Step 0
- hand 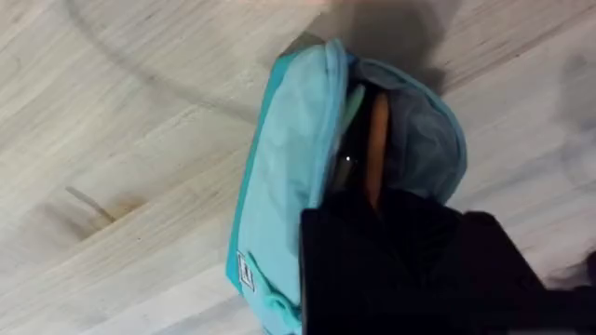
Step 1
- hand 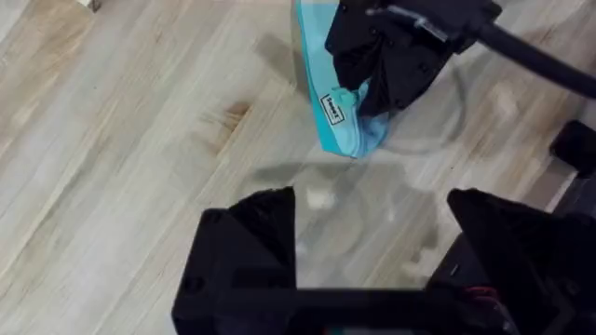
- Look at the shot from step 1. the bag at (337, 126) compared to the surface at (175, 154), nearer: The bag at (337, 126).
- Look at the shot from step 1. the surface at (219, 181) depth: 0.41m.
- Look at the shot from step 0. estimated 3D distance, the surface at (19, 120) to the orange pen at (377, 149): 0.25m.
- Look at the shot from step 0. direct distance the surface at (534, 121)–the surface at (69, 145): 0.35m.
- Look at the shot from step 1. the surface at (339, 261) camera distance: 0.40m.
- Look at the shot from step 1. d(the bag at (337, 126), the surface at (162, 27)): 0.26m.
